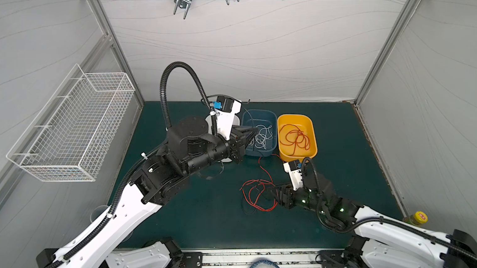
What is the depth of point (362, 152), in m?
1.069
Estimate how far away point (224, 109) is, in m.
0.476
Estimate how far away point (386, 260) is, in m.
0.578
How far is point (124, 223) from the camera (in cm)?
39.3
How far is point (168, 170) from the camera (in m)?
0.427
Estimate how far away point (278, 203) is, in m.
0.728
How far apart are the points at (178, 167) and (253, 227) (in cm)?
52.8
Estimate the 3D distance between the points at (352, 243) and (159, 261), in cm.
55.3
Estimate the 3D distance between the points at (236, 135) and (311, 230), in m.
0.554
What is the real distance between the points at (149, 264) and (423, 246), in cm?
61.7
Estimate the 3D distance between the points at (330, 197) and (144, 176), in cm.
47.3
